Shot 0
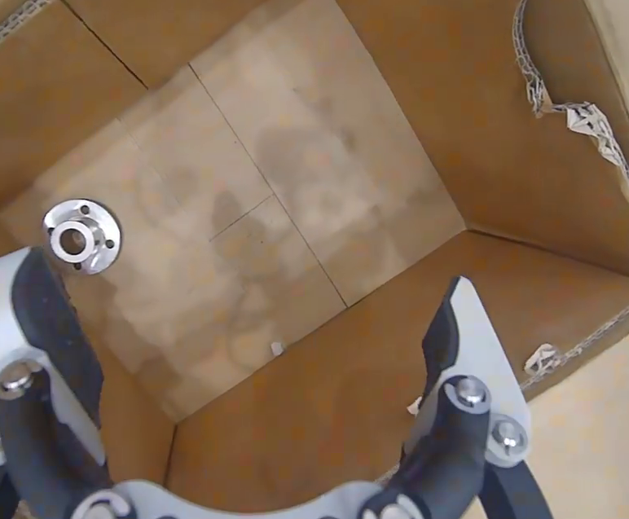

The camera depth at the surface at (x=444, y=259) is 12.4 inches.
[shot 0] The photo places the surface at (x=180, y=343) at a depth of 12.0 inches.
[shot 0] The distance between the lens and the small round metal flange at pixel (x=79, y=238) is 10.5 inches.
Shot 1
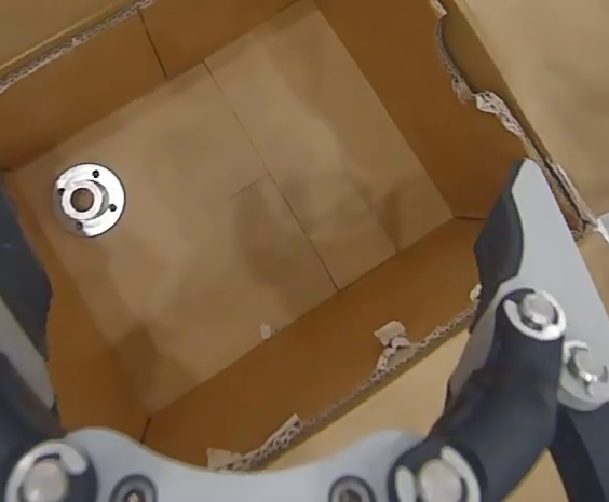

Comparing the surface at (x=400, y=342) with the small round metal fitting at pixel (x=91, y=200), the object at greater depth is the small round metal fitting at pixel (x=91, y=200).
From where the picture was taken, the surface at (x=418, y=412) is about 11.1 inches away.
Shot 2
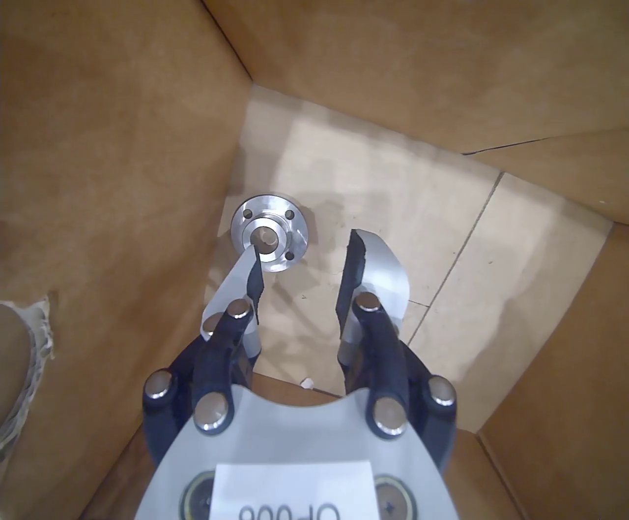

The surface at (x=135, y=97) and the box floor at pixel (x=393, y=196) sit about 5.8 inches from each other.
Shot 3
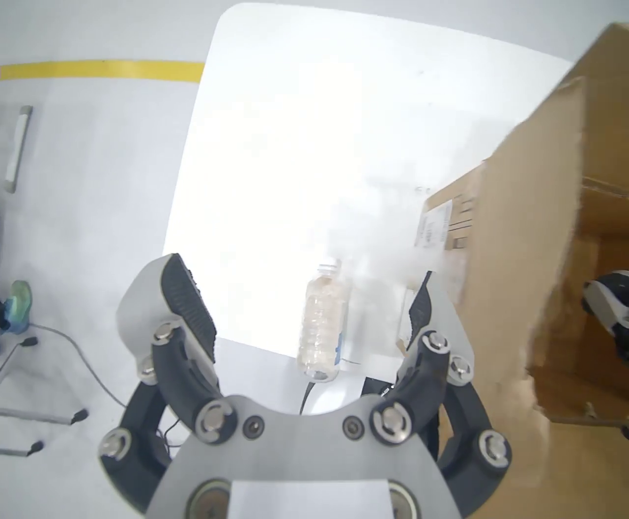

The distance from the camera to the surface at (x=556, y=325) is 13.6 inches.
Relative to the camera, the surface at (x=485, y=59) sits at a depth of 13.8 inches.
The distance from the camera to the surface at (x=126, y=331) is 3.2 inches.
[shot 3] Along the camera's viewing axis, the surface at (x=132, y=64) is 41.5 inches out.
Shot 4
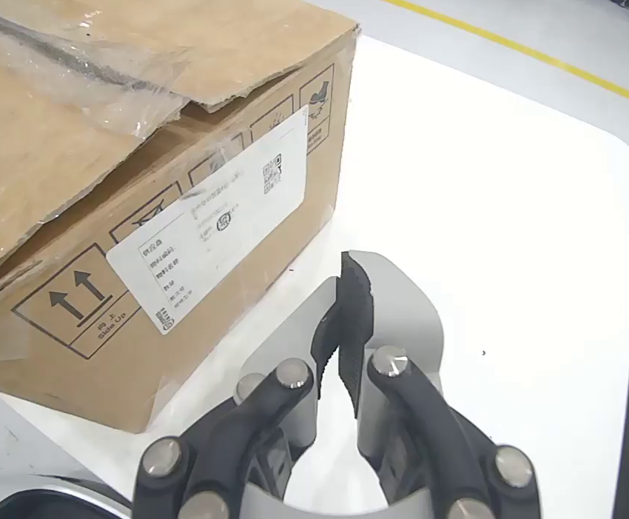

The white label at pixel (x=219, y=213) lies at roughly 7.2 inches from the camera.
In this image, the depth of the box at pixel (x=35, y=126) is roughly 5.6 inches.
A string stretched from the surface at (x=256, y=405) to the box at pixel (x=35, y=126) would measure 5.6 inches.
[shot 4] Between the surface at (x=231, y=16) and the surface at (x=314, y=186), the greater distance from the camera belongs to the surface at (x=314, y=186).
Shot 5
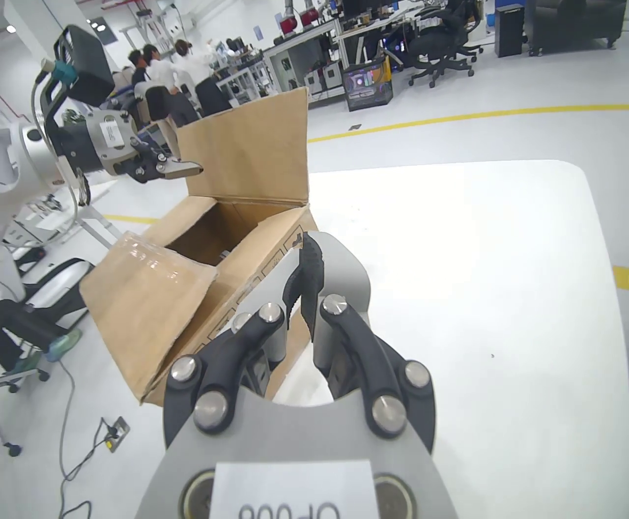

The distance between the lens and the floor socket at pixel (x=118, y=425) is 40.7 inches.
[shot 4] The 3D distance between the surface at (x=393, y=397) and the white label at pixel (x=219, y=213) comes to 5.4 inches.
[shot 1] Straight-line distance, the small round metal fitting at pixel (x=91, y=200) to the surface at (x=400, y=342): 10.1 inches.
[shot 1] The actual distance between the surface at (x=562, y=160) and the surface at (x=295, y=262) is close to 8.3 inches.
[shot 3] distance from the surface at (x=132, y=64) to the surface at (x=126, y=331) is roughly 62.9 inches
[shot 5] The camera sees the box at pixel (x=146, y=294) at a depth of 10.1 inches.
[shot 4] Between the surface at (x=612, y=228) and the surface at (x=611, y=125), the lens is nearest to the surface at (x=612, y=228).
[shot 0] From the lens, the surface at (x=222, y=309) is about 12.1 inches away.
